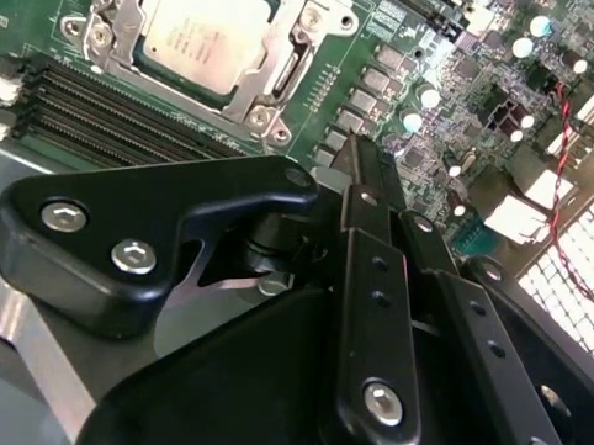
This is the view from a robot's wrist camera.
(1) Q: distance between the point at <592, 345> and the silvery cpu cover seen at <281, 73>, in mm?
Solution: Approximately 153 millimetres
(2) What distance is there between the point at <392, 141> and the point at <332, 26>, in mm?
Solution: Approximately 57 millimetres
(3) What's the camera's distance to the silvery cpu cover seen at <281, 73>, in mm?
Solution: Approximately 195 millimetres
